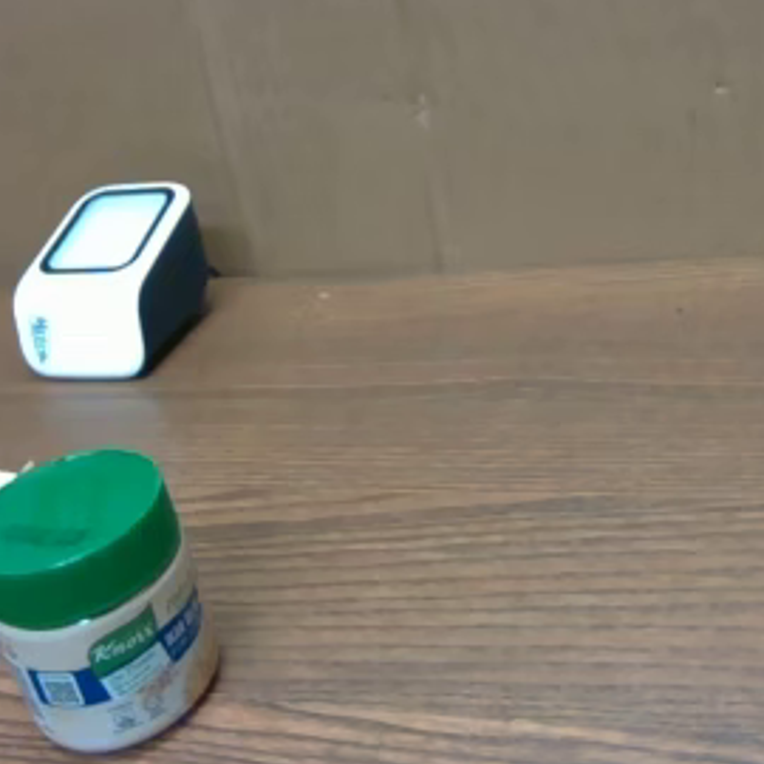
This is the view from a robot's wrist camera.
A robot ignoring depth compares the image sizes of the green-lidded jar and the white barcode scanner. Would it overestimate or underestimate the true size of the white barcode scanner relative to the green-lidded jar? underestimate
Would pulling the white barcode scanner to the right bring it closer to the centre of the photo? yes
